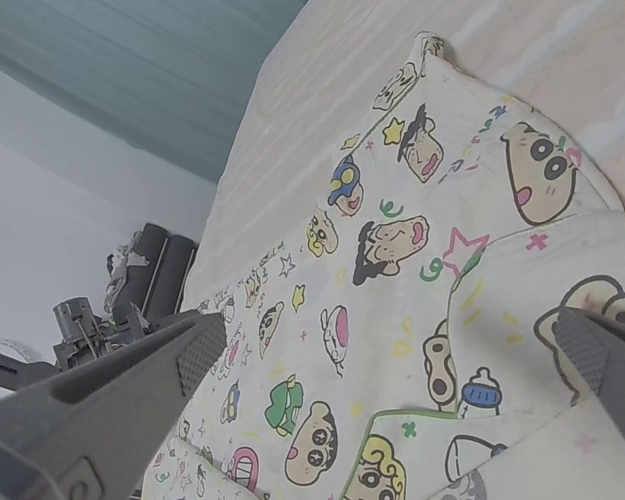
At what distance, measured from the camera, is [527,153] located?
0.131 m

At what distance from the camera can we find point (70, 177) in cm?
198.5

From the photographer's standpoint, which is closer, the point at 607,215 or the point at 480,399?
the point at 607,215

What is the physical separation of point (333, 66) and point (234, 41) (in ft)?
4.543

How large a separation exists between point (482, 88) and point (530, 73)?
2.9 cm

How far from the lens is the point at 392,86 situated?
274 mm

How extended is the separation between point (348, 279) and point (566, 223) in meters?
0.159

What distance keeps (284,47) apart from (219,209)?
0.586 metres

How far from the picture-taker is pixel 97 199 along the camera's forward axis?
6.828 ft

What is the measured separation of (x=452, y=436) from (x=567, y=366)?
6.3cm

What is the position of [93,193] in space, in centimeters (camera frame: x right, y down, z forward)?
(-137.0, -27.0, 206.0)

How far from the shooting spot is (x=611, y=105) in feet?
0.350

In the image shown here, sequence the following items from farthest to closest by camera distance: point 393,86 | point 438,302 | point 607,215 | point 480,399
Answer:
1. point 393,86
2. point 438,302
3. point 480,399
4. point 607,215

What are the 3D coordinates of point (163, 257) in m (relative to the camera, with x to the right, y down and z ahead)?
(-0.911, 0.073, 2.177)

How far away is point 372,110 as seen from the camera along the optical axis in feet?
0.944

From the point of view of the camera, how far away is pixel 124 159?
87.29 inches

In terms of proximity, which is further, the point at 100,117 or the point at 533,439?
the point at 100,117

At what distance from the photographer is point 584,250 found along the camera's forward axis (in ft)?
0.312

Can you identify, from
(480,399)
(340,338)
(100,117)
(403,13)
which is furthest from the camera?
(100,117)

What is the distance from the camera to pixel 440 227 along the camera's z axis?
169 millimetres

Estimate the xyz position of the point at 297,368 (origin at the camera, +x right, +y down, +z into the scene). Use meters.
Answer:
(-0.013, 0.090, 0.277)

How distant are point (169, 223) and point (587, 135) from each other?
2.429 metres
